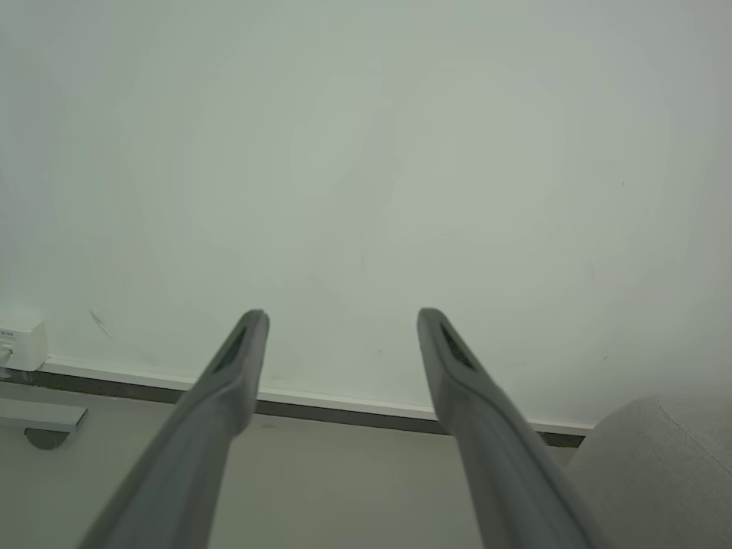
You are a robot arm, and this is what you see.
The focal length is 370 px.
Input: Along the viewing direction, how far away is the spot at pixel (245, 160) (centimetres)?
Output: 57.7
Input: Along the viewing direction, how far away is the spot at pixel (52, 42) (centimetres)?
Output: 48.3
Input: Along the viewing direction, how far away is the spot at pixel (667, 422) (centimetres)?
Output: 53.2
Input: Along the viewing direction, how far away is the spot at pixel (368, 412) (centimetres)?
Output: 79.3
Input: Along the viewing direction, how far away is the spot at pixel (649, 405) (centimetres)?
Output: 57.1
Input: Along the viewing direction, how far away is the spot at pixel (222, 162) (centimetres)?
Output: 57.4
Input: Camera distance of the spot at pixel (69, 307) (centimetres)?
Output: 63.0
